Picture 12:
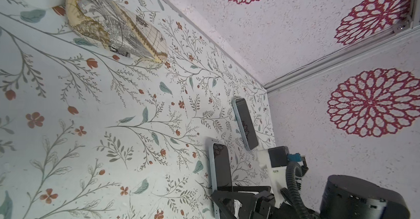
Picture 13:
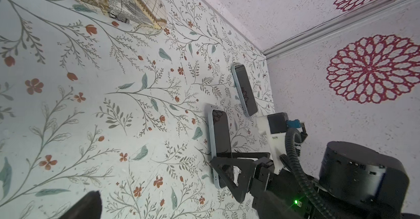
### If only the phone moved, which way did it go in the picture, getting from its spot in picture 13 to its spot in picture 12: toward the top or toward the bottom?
toward the bottom

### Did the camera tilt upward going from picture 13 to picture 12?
yes

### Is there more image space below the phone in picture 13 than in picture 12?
yes

